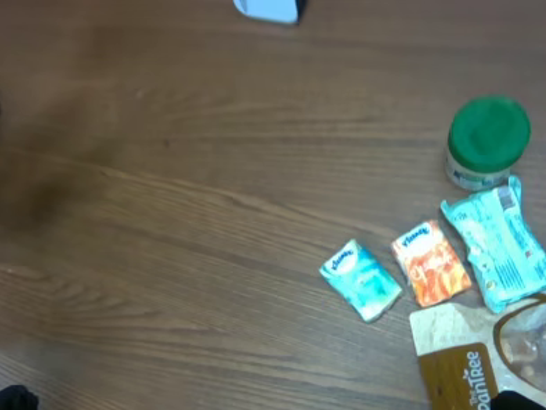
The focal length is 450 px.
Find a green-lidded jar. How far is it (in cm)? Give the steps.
Location: (488, 140)
Edge pixels: (462, 187), (508, 96)
Span in pixels = √((508 − 462)² + (187 − 96)²) = 102 px
Actual span ≈ 9.1 cm
Distance = focal length × actual span ÷ span in pixels = 450 × 9.1 ÷ 102 = 40.1 cm
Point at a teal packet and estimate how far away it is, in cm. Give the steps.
Location: (516, 270)
Edge pixels: (479, 193), (526, 296)
Span in pixels = √((526 − 479)² + (296 − 193)²) = 113 px
Actual span ≈ 10.7 cm
Distance = focal length × actual span ÷ span in pixels = 450 × 10.7 ÷ 113 = 42.6 cm
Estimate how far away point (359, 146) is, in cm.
50.8
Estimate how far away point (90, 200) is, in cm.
60.4
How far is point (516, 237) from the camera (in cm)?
41.9
